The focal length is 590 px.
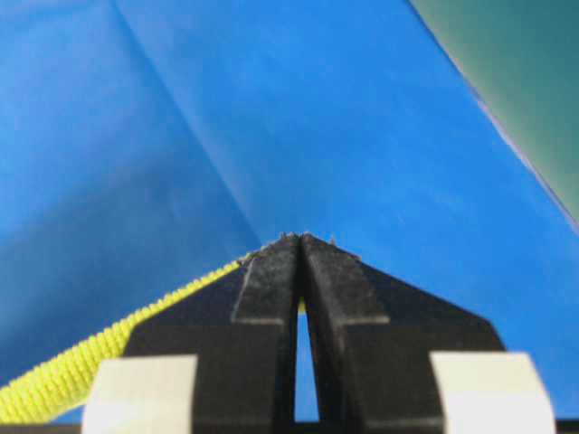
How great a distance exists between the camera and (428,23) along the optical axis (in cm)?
39.9

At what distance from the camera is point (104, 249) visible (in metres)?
0.34

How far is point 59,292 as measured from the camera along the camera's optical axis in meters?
0.34

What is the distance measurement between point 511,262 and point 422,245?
5.4 cm

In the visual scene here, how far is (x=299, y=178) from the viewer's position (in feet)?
1.19

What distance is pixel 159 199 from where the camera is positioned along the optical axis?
354 mm

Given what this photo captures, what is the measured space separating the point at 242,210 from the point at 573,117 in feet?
0.73

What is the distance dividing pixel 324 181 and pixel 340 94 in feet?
0.20

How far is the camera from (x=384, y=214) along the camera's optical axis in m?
0.36

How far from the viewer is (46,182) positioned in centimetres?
35.5

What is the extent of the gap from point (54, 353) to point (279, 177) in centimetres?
16.3

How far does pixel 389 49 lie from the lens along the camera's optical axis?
0.39m

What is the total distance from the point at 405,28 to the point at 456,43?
0.04 meters

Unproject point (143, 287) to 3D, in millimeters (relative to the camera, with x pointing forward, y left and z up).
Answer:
(338, 82, -36)

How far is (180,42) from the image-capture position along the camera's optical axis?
385mm

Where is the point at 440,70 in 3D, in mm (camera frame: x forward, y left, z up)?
(389, -102, 103)

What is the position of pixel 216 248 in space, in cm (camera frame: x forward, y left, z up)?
(34.6, 4.1, -1.3)

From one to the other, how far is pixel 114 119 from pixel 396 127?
0.584 ft
